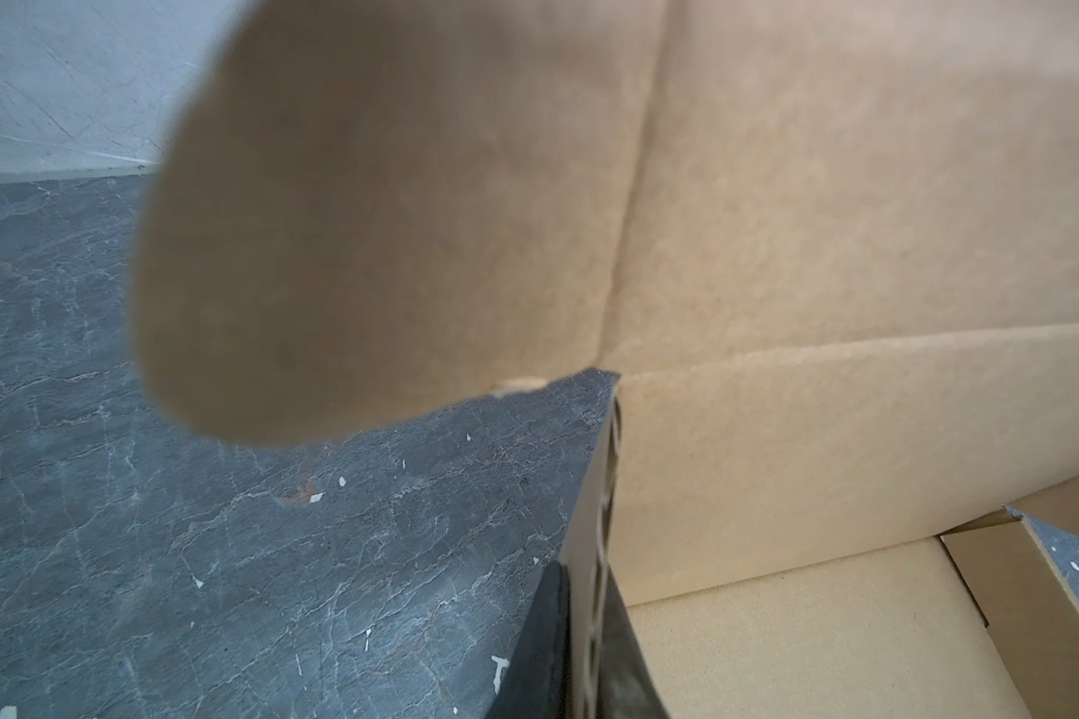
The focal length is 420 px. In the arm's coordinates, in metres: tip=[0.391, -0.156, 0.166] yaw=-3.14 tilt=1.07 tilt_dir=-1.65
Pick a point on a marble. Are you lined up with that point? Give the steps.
Marble: at (199, 605)
Where the gripper would land if lowered straight down: (572, 593)
Error right in the picture ≈ -0.162 m
Error up in the picture ≈ 0.010 m, ignoring height (the point only appears below the landing spot because of the viewpoint)
Picture right, in the arm's axes = (cos(yaw), sin(yaw)) = (cos(-3.14), sin(-3.14)) = (-1.000, -0.002)
Picture up, in the arm's axes = (-sin(yaw), cos(yaw)) = (0.002, -1.000)
Move = error right · picture right + error up · picture up = -0.162 · (-1.000, -0.002) + 0.010 · (0.002, -1.000) = (0.162, -0.010) m
Goal = tip + move = (0.391, -0.156) + (0.162, -0.010) = (0.553, -0.166) m
Distance to move = √(0.162² + (-0.010)²) = 0.162 m
Lined up (within 0.02 m)? 0.162 ≥ 0.02, so no
